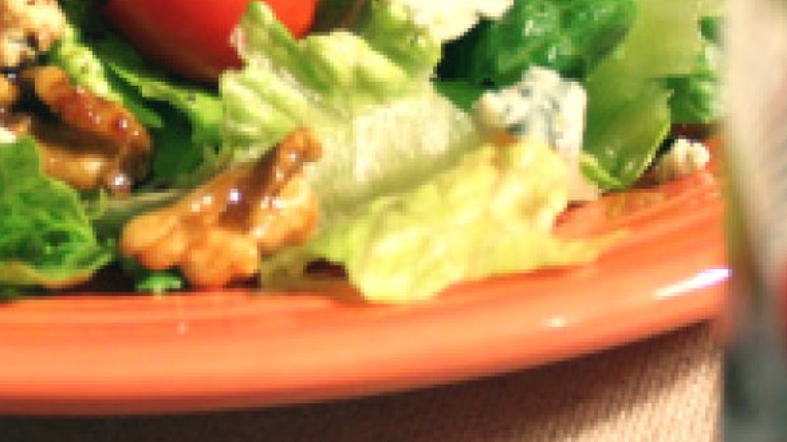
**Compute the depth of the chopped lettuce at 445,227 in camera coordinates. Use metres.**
Looks like 0.289 m.

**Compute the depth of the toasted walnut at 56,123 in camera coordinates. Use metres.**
Looks like 0.326 m.

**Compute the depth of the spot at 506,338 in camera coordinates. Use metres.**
Looks like 0.275 m.

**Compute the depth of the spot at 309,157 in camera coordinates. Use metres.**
Looks like 0.310 m.

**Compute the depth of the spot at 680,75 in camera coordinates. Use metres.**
Looks like 0.332 m.

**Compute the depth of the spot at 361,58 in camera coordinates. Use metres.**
Looks like 0.322 m.

